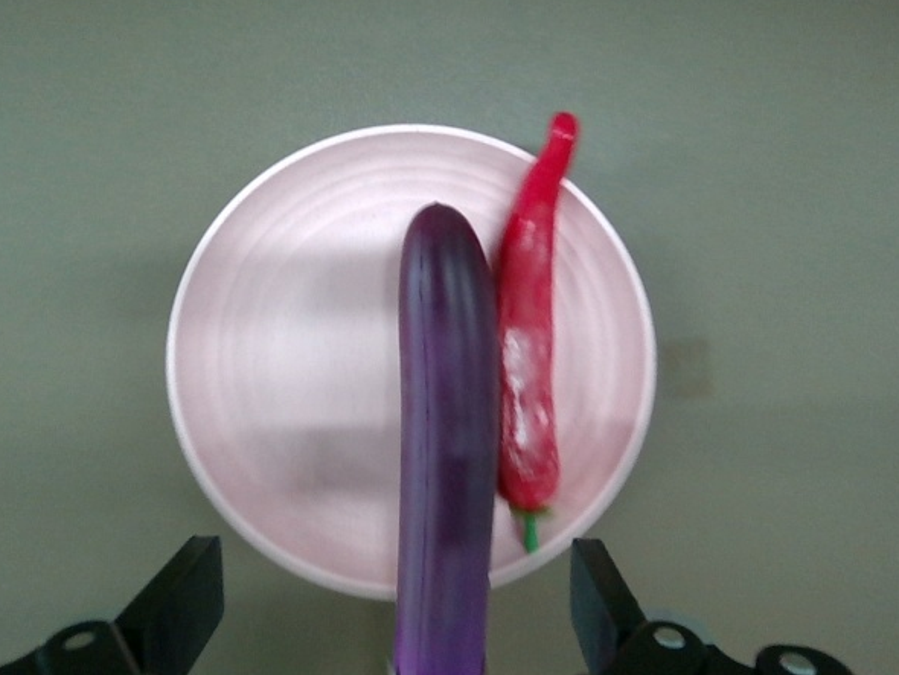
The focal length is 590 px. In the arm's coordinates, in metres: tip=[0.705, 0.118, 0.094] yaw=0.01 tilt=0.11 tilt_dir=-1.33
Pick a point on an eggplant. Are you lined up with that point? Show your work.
Eggplant: pixel (445, 566)
Spot straight below the gripper: (403, 484)
Gap right in the image ≈ 0.014 m
Gap up in the image ≈ -0.025 m
Image right, in the arm's axes = (cos(yaw), sin(yaw)) = (cos(0.01), sin(0.01)) = (1.000, 0.010)
Image up, in the arm's axes = (-sin(yaw), cos(yaw)) = (-0.010, 1.000)
Move = gap right × image right + gap up × image up = 0.014 × (1.000, 0.010) + (-0.025) × (-0.010, 1.000) = (0.014, -0.025) m
Goal = tip + move = (0.705, 0.118) + (0.014, -0.025) = (0.719, 0.093) m
Length of the move = √(0.014² + (-0.025)²) = 0.029 m
Lined up (within 0.02 m)? 0.029 ≥ 0.02, so no
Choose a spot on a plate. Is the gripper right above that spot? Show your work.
Plate: pixel (296, 351)
Spot straight below the gripper: (403, 484)
Gap right in the image ≈ -0.047 m
Gap up in the image ≈ 0.034 m
Image right, in the arm's axes = (cos(yaw), sin(yaw)) = (cos(0.01), sin(0.01)) = (1.000, 0.010)
Image up, in the arm's axes = (-sin(yaw), cos(yaw)) = (-0.010, 1.000)
Move = gap right × image right + gap up × image up = -0.047 × (1.000, 0.010) + 0.034 × (-0.010, 1.000) = (-0.047, 0.034) m
Goal = tip + move = (0.705, 0.118) + (-0.047, 0.034) = (0.658, 0.152) m
Length of the move = √((-0.047)² + 0.034²) = 0.058 m
Lined up (within 0.02 m)? 0.058 ≥ 0.02, so no
